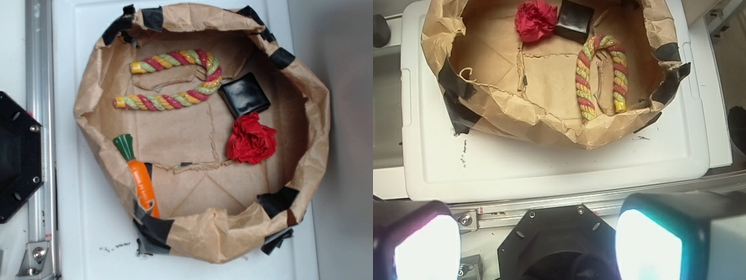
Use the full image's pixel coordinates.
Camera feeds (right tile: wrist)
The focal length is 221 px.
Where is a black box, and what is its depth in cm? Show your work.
Location: (575, 21)
Edges: (569, 39), (578, 4)
Apparent size = sqrt((578 - 569)^2 + (39 - 4)^2) = 36 px
Actual size ≈ 4.7 cm
Depth = focal length * actual size / apparent size = 221 * 4.7 / 36 = 28.9 cm
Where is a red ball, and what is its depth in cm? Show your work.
Location: (535, 21)
Edges: (516, 26), (557, 13)
Apparent size = sqrt((557 - 516)^2 + (26 - 13)^2) = 43 px
Actual size ≈ 5.6 cm
Depth = focal length * actual size / apparent size = 221 * 5.6 / 43 = 28.8 cm
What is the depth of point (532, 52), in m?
0.306
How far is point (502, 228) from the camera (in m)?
0.297
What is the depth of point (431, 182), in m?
0.298
